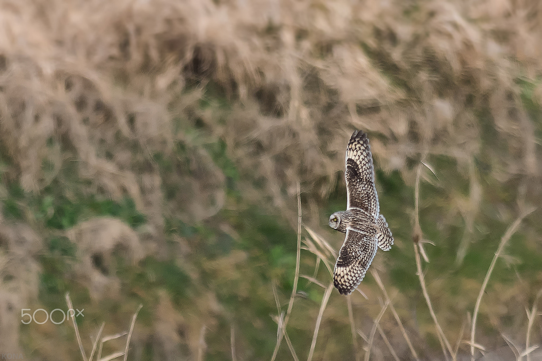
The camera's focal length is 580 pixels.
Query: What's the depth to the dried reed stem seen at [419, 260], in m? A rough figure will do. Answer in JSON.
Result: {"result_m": 3.3}
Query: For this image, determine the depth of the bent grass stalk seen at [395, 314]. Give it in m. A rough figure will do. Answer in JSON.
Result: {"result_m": 3.4}
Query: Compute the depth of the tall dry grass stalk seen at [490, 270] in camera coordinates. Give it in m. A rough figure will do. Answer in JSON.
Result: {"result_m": 3.3}
